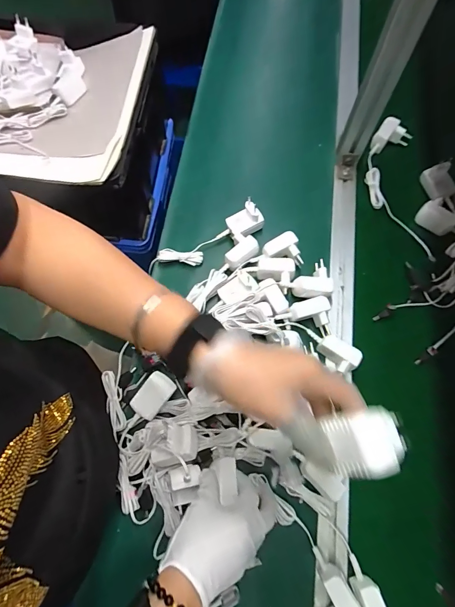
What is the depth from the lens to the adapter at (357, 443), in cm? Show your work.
Edge pixels: (329, 442), (405, 443)
Real span across the view ≈ 5.6 cm
Span in pixels = sqrt((405 - 329)^2 + (443 - 442)^2) = 76 px
Focal length ≈ 330 px
Depth = focal length * real span / span in pixels = 330 * 5.6 / 76 = 24.3 cm
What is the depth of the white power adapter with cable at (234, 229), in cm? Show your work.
Edge pixels: (150, 272), (258, 208)
Real span across the view ≈ 21.1 cm
Span in pixels = sqrt((258 - 150)^2 + (272 - 208)^2) = 126 px
Depth = focal length * real span / span in pixels = 330 * 21.1 / 126 = 55.3 cm
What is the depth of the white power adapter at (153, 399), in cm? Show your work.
Edge pixels: (168, 376), (138, 415)
Real span across the view ≈ 6.6 cm
Span in pixels = sqrt((168 - 138)^2 + (415 - 376)^2) = 49 px
Depth = focal length * real span / span in pixels = 330 * 6.6 / 49 = 44.4 cm
